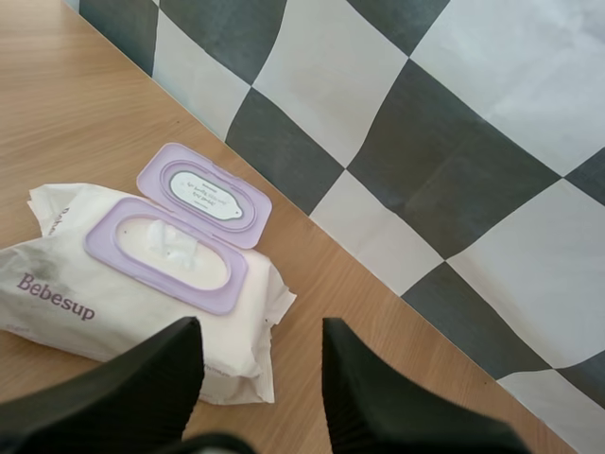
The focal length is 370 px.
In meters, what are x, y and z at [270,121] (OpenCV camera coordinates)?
(-0.042, -0.137, 0.459)

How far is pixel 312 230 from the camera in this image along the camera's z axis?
471 mm

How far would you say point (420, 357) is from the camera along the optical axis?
1.381ft

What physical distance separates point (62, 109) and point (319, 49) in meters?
0.291

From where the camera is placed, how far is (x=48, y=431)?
54 mm

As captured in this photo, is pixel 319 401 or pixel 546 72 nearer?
pixel 546 72

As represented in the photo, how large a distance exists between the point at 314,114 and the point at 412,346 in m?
0.292

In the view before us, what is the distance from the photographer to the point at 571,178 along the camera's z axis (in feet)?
0.937

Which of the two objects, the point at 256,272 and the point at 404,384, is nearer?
the point at 404,384

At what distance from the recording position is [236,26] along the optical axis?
1.383ft

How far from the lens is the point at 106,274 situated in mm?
235

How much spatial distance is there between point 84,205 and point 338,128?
26.3 cm

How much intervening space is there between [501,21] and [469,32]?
0.022 meters

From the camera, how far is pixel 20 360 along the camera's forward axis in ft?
0.824

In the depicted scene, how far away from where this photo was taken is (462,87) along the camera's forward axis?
293 mm

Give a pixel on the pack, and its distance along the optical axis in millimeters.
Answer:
(133, 303), 236 millimeters

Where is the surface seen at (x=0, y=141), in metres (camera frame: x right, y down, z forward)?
(-0.290, -0.085, 0.346)

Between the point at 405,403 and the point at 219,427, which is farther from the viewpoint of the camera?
the point at 219,427
